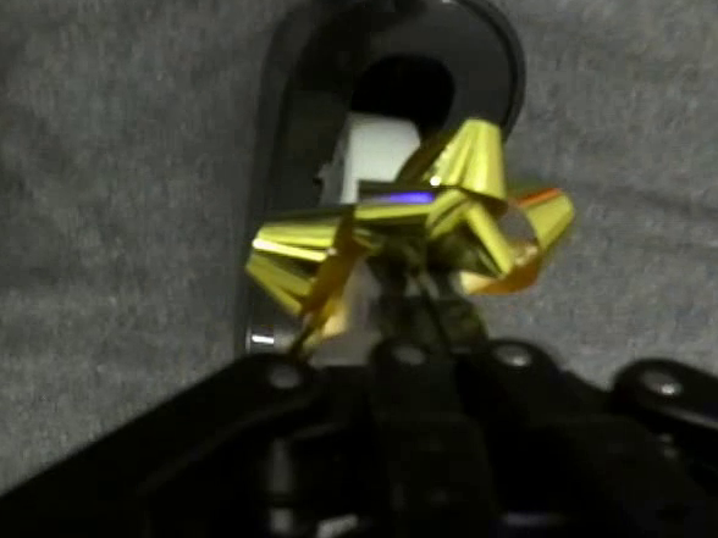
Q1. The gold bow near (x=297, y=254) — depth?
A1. 0.171 m.

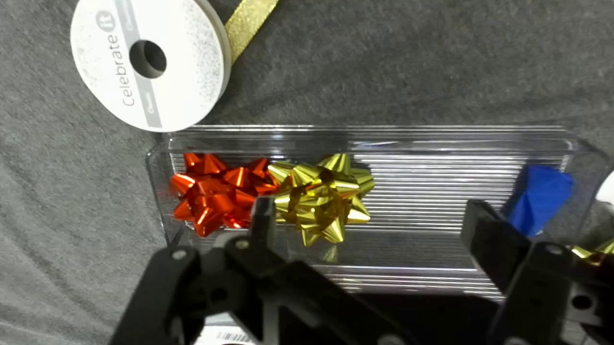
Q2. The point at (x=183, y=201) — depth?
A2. 0.220 m.

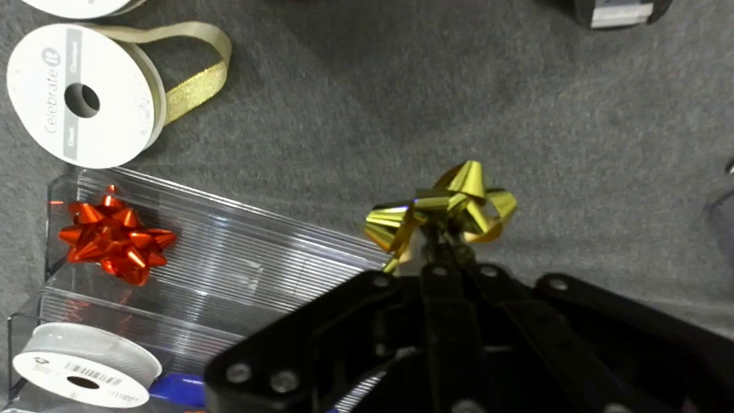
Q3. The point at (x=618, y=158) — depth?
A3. 0.282 m.

